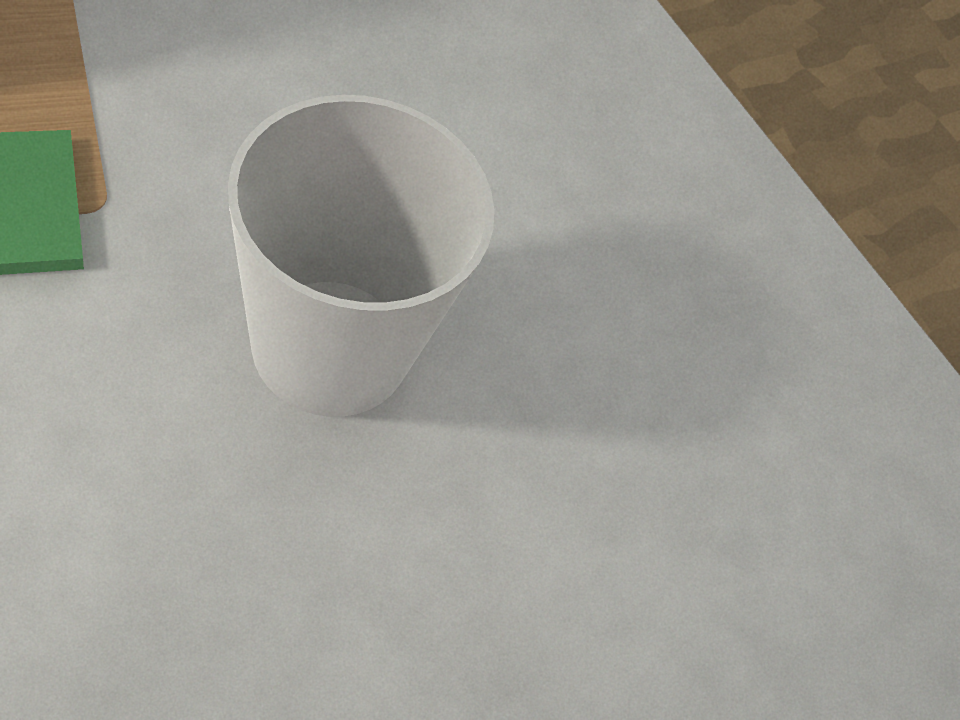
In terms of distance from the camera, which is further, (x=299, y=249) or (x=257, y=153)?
(x=299, y=249)

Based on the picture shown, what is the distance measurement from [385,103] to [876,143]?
1.374 metres

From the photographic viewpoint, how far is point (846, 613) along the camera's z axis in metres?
0.504

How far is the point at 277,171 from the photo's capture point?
1.512 ft

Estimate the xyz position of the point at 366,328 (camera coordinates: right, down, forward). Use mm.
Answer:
(-37, -10, 424)

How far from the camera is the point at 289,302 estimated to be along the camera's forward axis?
16.52 inches

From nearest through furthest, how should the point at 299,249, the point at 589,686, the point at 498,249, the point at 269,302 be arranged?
the point at 269,302, the point at 589,686, the point at 299,249, the point at 498,249

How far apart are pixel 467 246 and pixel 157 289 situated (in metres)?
0.136

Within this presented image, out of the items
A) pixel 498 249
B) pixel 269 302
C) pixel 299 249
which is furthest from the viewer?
pixel 498 249

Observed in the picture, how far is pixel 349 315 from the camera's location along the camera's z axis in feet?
1.362

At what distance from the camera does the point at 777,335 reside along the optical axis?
56.6cm

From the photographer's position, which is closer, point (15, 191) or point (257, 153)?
point (257, 153)

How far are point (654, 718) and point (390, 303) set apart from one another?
180 millimetres

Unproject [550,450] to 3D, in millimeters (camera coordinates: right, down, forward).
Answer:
(28, 36, 513)

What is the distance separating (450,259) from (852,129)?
1355mm

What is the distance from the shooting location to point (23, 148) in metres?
0.522

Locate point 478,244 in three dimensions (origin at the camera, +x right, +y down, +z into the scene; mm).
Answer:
(-1, -39, 436)

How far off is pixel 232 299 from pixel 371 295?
0.055 m

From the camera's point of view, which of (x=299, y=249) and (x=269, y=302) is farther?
(x=299, y=249)

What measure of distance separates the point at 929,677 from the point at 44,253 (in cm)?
37.6

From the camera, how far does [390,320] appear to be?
1.382 feet

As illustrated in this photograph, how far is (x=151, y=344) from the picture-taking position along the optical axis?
19.66 inches

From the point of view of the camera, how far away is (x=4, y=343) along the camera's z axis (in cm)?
48.7
